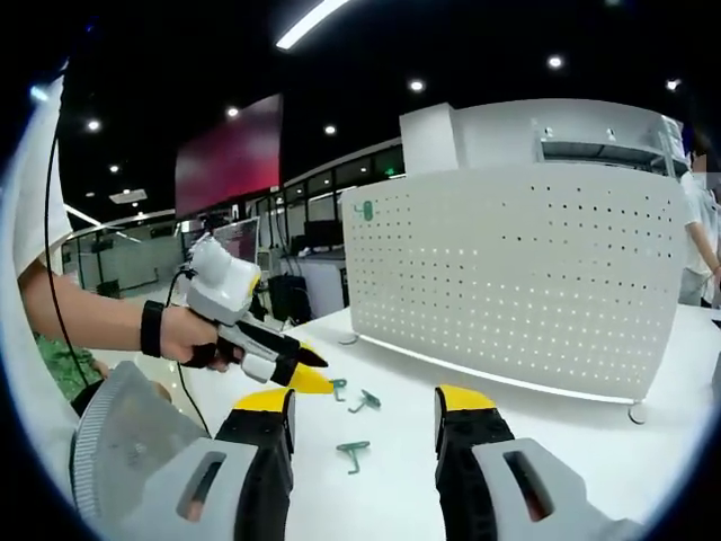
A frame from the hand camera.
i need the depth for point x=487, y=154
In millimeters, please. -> 2236 millimeters
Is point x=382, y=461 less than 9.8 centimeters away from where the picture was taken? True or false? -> false
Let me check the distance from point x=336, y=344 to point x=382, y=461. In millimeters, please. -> 365 millimeters
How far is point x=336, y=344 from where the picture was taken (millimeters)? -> 582 millimeters
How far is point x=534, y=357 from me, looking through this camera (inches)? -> 12.1 inches
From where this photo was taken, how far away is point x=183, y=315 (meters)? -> 0.191 meters
